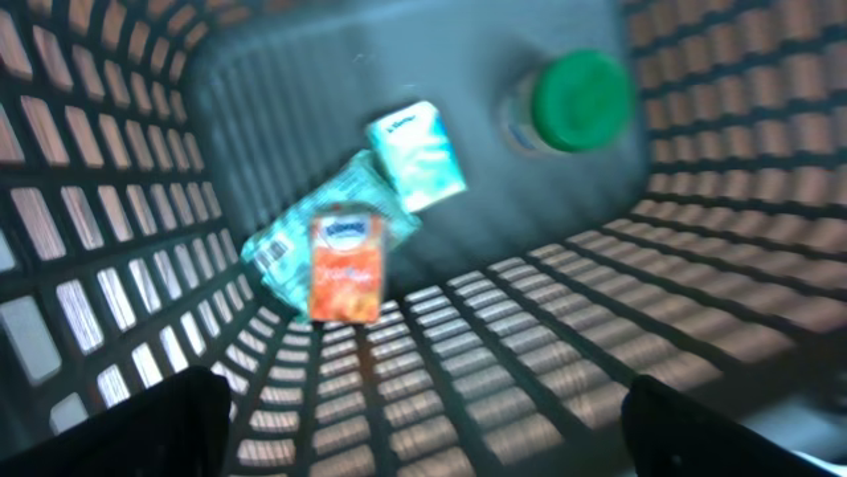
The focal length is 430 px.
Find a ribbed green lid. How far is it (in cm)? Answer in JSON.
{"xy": [580, 94], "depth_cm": 28.6}
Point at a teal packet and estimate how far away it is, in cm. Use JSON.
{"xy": [278, 251], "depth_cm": 32.2}
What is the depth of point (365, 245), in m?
0.299
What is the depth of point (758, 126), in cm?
28.7
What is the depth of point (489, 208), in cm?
37.2
